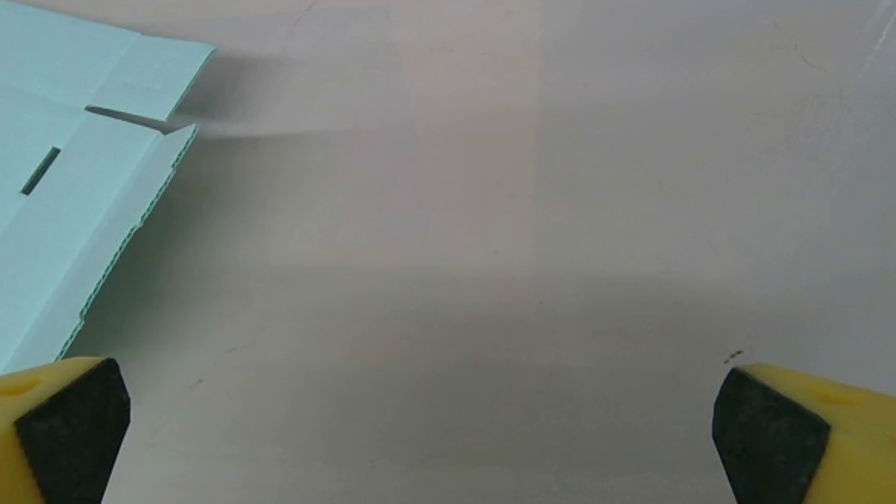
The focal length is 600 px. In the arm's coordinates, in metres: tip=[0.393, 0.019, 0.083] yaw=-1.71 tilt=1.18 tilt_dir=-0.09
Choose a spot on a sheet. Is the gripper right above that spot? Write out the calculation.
Sheet: pixel (29, 190)
Going straight down, the gripper lands at: (453, 499)
Offset right in the image ≈ -0.148 m
Offset up in the image ≈ 0.099 m
Image right, in the arm's axes = (cos(yaw), sin(yaw)) = (cos(-1.71), sin(-1.71)) = (-0.139, -0.990)
Image up, in the arm's axes = (-sin(yaw), cos(yaw)) = (0.990, -0.139)
Move = offset right × image right + offset up × image up = -0.148 × (-0.139, -0.990) + 0.099 × (0.990, -0.139) = (0.119, 0.133) m
Target = tip + move = (0.393, 0.019) + (0.119, 0.133) = (0.512, 0.152) m
Length of the move = √(0.119² + 0.133²) = 0.178 m
Lined up (within 0.02 m)? 0.178 ≥ 0.02, so no
